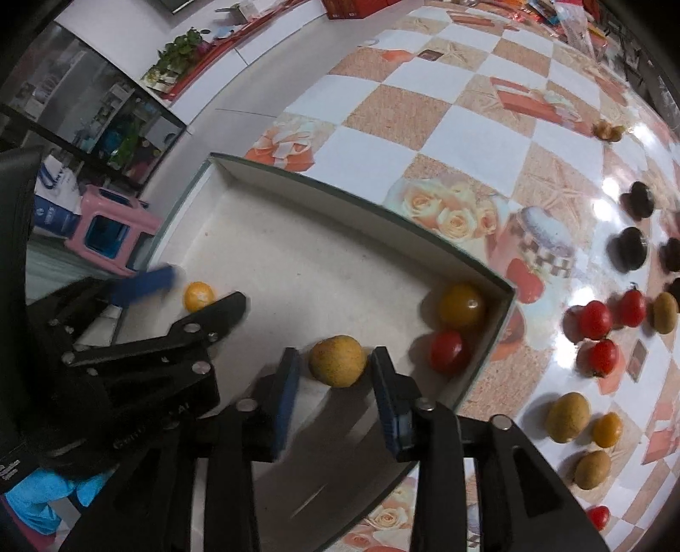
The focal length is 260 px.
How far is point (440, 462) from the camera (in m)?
0.05
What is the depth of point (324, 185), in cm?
12.4
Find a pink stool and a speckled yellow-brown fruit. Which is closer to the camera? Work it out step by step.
Pink stool: pixel (123, 213), depth ≈ 89.5 cm
Speckled yellow-brown fruit: pixel (336, 359), depth ≈ 11.0 cm
Comparison: 11.0 < 89.5
Closer to the camera: speckled yellow-brown fruit
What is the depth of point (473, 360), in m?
0.10
